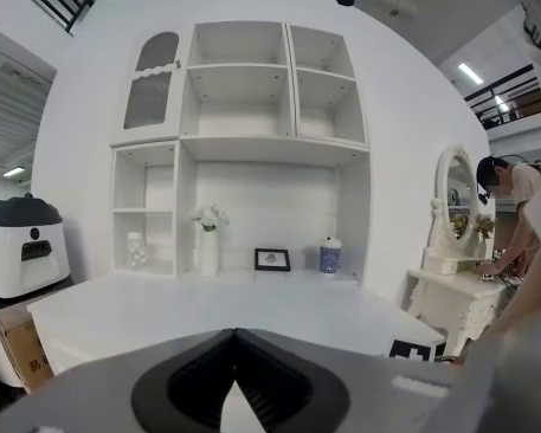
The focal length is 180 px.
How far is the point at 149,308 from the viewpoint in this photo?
335 millimetres

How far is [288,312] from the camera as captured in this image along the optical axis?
1.331 ft

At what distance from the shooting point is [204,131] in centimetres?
80.2

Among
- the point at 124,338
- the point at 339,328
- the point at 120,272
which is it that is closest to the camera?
the point at 124,338

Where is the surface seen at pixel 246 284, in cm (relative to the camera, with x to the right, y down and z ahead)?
(-7.5, 22.8, 56.6)

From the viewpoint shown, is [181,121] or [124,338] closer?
[124,338]

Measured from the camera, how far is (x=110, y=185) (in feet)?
1.686

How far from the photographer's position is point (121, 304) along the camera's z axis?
318 millimetres

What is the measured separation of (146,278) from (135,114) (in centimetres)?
62.8

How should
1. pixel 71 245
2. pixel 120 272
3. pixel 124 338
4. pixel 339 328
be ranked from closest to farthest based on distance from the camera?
pixel 124 338, pixel 339 328, pixel 120 272, pixel 71 245

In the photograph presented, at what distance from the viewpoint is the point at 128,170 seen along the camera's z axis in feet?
1.982

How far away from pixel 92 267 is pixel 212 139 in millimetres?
1005

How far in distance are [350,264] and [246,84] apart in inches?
34.52

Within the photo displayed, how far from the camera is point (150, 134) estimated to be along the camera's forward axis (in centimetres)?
52.6

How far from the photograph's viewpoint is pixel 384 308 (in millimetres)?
449

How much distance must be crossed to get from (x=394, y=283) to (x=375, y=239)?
1.030 feet

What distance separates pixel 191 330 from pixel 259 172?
2.331ft

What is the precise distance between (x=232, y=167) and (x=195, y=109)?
0.316 m

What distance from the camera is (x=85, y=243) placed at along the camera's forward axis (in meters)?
0.696

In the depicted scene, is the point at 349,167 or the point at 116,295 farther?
the point at 349,167

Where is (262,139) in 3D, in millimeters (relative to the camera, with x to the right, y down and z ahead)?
(-22, -264, 598)

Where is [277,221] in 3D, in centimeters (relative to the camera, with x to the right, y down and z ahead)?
(3.3, 2.4, 84.0)

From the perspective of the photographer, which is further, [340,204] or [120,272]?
[340,204]
